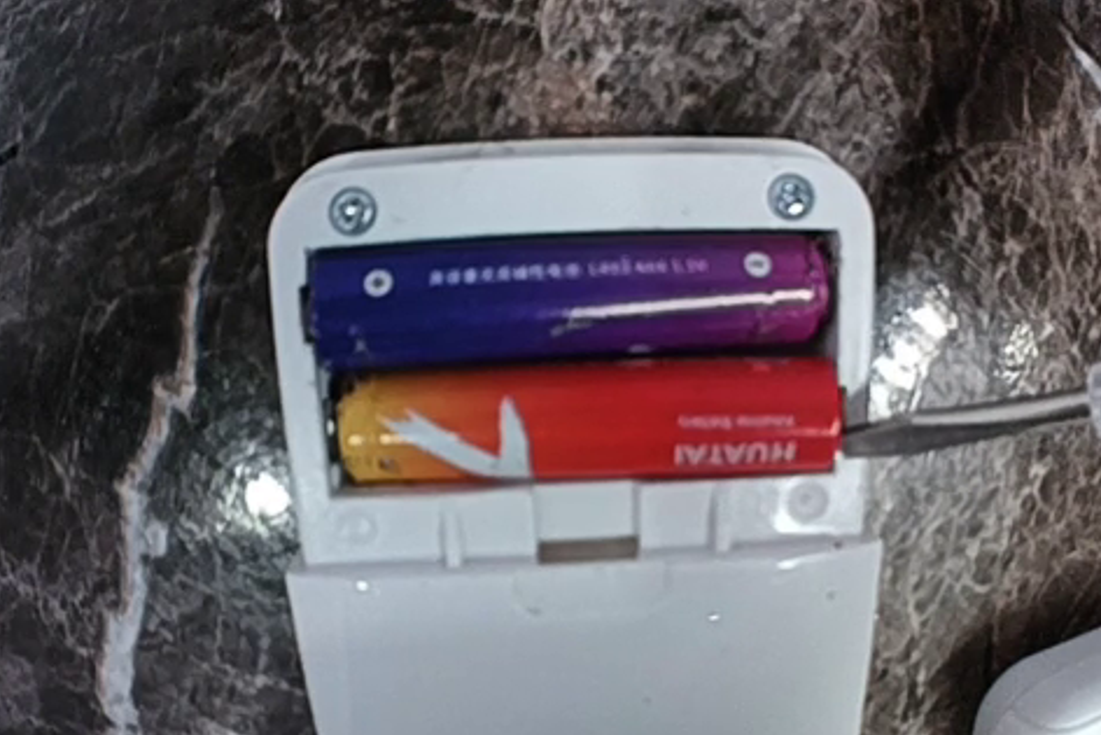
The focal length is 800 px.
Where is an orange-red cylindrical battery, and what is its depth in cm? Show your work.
Pixel: (642, 416)
Opposite edges: (337, 424), (840, 416)
Span in the image = sqrt((840 - 337)^2 + (424 - 416)^2) = 503 px
Physical span: about 4.3 cm
Distance from the camera = focal length * physical span / span in the image = 800 * 4.3 / 503 = 6.8 cm
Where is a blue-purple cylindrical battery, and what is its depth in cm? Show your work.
Pixel: (574, 295)
Opposite edges: (306, 311), (828, 282)
Span in the image = sqrt((828 - 306)^2 + (311 - 282)^2) = 523 px
Physical span: about 4.3 cm
Distance from the camera = focal length * physical span / span in the image = 800 * 4.3 / 523 = 6.6 cm
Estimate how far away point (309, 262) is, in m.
0.061
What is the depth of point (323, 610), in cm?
6.8
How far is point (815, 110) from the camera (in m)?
0.074
